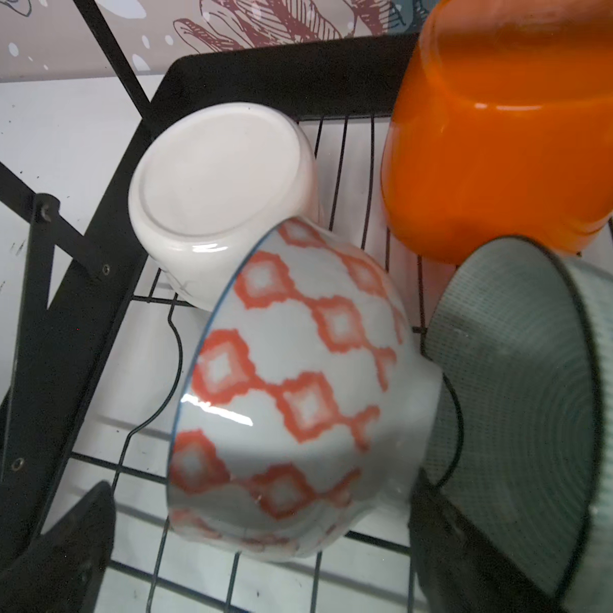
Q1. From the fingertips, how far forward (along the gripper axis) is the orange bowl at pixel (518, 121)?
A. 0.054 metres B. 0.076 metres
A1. B.

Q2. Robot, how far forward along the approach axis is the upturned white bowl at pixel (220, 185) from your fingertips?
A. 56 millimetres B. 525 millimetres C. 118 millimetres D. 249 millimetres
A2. C.

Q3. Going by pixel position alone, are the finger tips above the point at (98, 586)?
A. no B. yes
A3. B.

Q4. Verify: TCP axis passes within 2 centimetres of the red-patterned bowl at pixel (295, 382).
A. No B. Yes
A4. A.

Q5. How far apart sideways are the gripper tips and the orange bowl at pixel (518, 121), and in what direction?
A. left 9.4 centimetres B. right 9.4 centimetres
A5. B.

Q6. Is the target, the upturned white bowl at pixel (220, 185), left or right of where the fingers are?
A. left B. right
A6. A.

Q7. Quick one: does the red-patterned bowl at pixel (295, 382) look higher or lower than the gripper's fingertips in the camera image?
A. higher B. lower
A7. A.

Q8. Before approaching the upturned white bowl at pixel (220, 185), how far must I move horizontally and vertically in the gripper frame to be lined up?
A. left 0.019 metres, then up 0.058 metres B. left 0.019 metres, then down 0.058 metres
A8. A.

